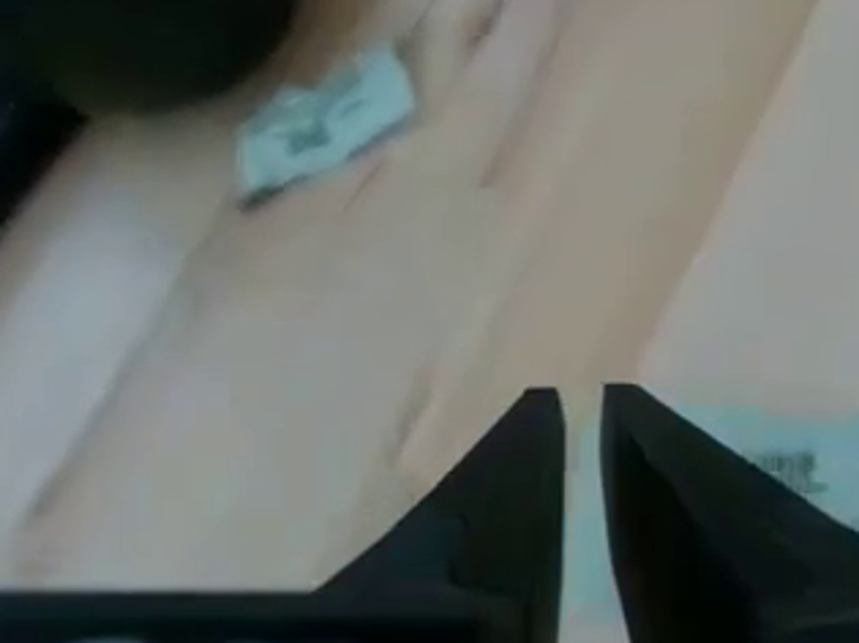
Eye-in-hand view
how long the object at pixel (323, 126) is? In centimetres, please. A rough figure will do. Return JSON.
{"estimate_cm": 5}
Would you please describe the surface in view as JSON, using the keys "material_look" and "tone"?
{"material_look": "wood", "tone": "light"}
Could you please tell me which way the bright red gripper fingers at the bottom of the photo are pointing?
The gripper fingers are black rather than red, and they point upwards in the photo.
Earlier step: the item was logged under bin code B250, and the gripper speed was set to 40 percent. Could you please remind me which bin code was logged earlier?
Bin code B250.
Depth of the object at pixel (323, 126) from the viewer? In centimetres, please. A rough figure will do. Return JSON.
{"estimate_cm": 23}
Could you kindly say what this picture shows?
A blurry wrist-camera view shows dark gripper fingers over a pale wood-look surface, with a small crumpled pale-green item, part of another pale-green item with dark markings at the right, and a dark rounded object at the top left.
